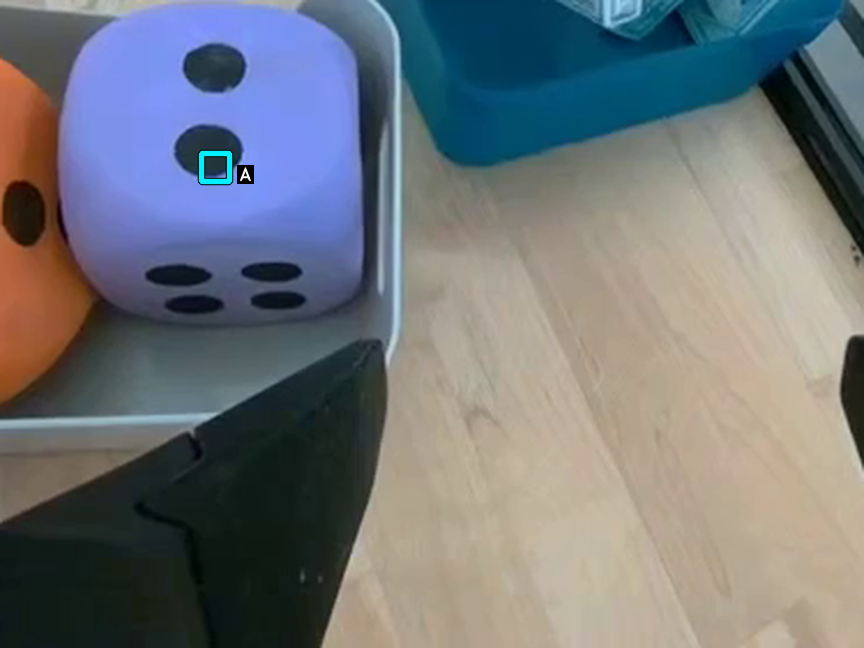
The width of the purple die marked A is 3.0 in.
